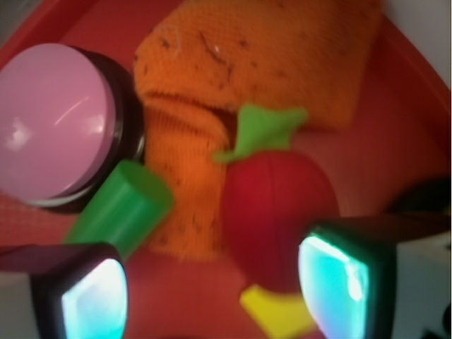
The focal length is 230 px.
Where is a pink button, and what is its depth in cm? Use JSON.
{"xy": [50, 120], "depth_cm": 9.2}
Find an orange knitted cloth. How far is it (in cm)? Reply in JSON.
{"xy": [261, 63], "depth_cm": 8.6}
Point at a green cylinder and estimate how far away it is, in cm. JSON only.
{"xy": [120, 211], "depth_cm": 8.7}
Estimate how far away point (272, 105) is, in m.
0.091
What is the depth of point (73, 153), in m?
0.092
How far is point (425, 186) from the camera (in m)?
0.105
